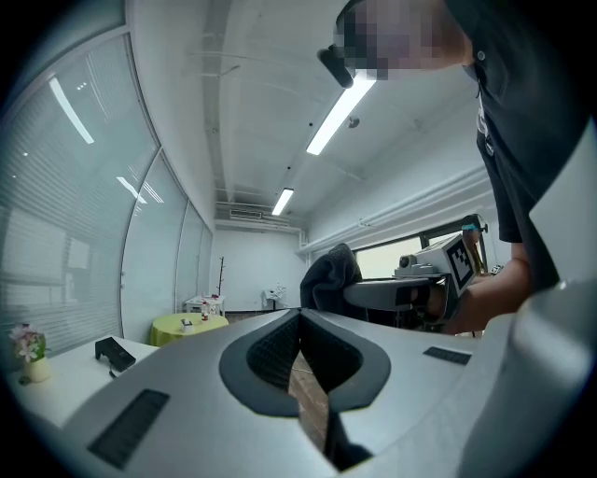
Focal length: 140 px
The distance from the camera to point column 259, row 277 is 149 inches.
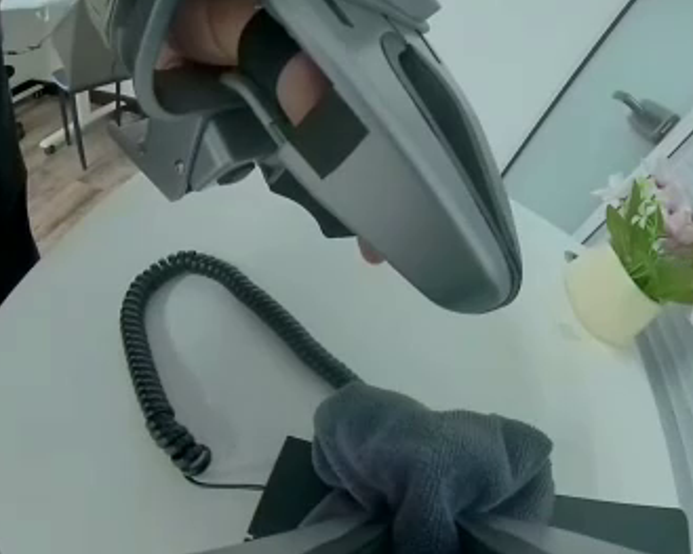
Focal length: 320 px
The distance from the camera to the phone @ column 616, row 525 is 3 inches.
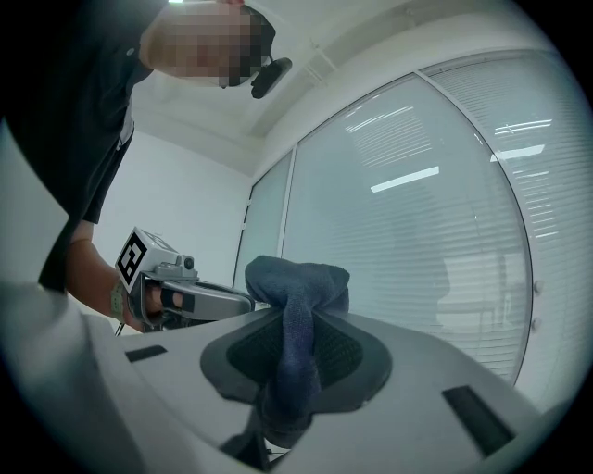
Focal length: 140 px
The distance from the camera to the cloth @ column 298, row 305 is 4 inches.
